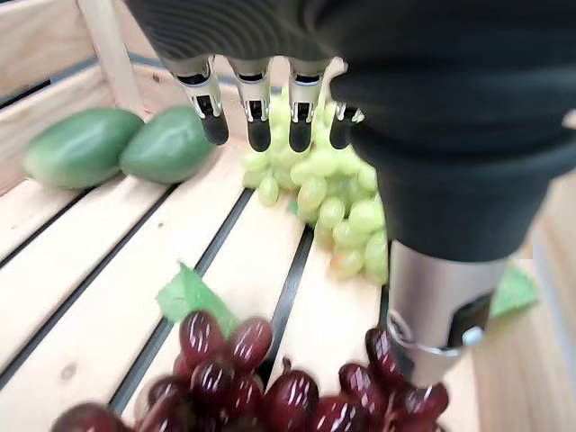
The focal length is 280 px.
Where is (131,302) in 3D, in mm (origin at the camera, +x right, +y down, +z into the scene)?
(-127, 55, 222)

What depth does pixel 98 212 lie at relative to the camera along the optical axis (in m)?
0.27

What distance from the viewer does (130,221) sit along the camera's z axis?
0.27 metres

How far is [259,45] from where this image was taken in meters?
0.07

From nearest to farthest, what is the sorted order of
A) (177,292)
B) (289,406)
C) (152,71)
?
(289,406) → (177,292) → (152,71)

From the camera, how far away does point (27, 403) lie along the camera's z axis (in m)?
0.18

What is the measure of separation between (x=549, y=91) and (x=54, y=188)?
1.221ft

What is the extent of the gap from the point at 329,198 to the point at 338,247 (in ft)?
0.16

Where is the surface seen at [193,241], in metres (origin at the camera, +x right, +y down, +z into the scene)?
(-0.094, 0.009, 0.262)

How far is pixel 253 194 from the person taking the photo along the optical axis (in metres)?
0.31

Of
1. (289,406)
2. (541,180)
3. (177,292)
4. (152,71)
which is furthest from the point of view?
(152,71)

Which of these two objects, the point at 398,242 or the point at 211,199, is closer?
the point at 398,242

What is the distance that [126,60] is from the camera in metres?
0.33

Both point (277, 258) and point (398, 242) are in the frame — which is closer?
point (398, 242)

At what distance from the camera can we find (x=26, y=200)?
27.4 centimetres

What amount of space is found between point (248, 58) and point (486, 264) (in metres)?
0.08

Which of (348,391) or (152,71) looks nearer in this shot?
(348,391)

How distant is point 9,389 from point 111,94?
1.062 feet

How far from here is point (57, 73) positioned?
0.973 feet

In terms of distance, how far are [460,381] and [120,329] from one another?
24.8cm

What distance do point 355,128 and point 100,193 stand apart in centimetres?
30.5

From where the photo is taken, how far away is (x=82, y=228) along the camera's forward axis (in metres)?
0.26

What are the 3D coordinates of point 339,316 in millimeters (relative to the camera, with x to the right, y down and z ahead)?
(37, 69, 230)
